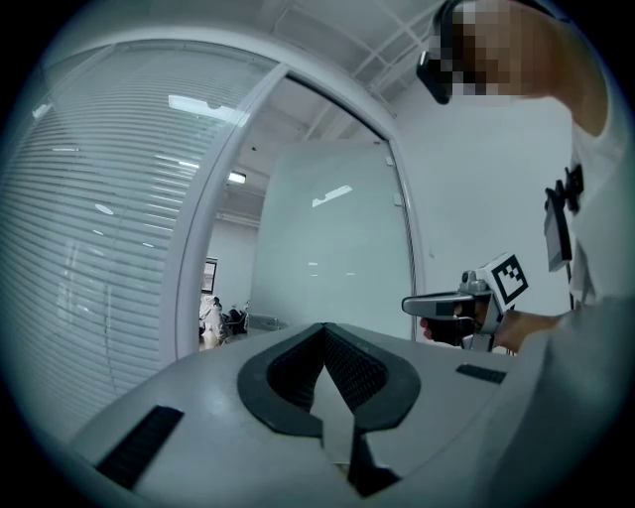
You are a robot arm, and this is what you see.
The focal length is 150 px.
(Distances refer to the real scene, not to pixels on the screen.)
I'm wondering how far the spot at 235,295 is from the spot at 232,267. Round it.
About 69 cm

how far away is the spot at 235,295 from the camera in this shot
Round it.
About 330 cm

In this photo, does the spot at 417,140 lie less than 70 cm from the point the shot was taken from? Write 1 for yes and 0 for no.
0

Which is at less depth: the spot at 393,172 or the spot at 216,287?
The spot at 393,172

